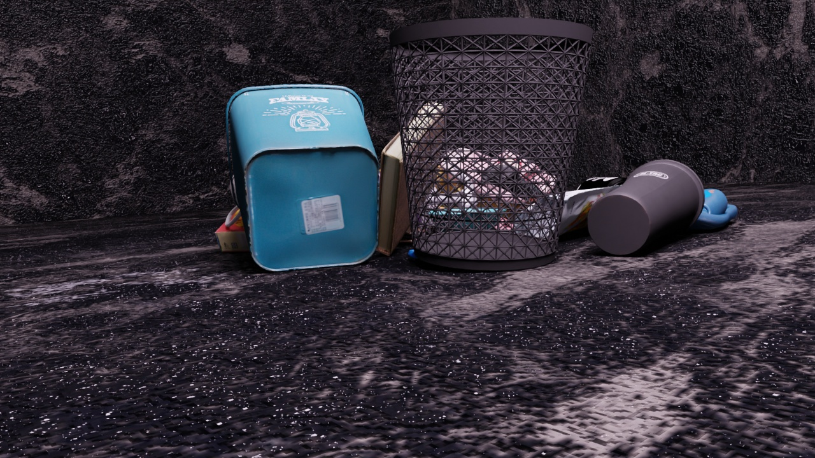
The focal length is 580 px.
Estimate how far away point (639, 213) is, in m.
0.684
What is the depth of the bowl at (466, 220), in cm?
88.4
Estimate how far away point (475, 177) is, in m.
1.014
